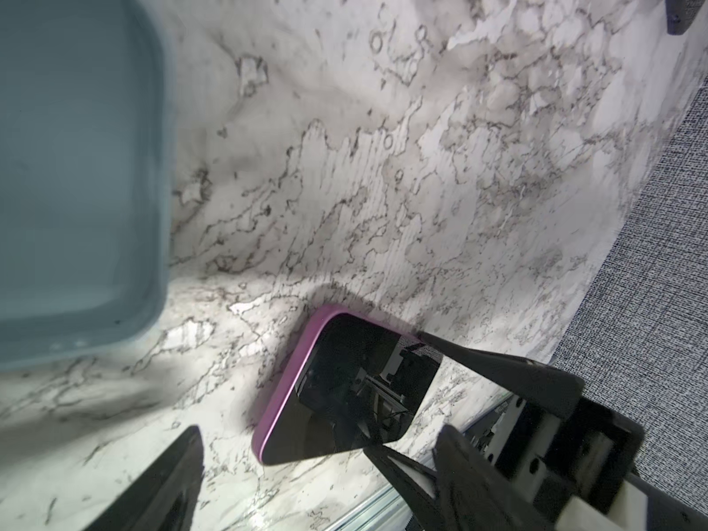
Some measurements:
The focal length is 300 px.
Give the horizontal offset in the image from the fingertips to the phone. Answer: Looks like 0.023 metres right.
I need the approach-axis distance from the fingertips to the phone. Answer: The phone is 0.053 metres ahead.
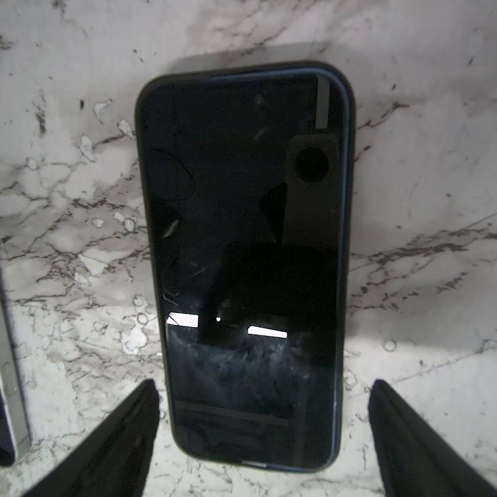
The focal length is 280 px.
Give the horizontal offset in the image from the fingertips to the phone at <244, 137>. Answer: Looks like 0.006 metres left.
I need the approach-axis distance from the fingertips to the phone at <244, 137>. Answer: The phone at <244, 137> is 0.038 metres ahead.
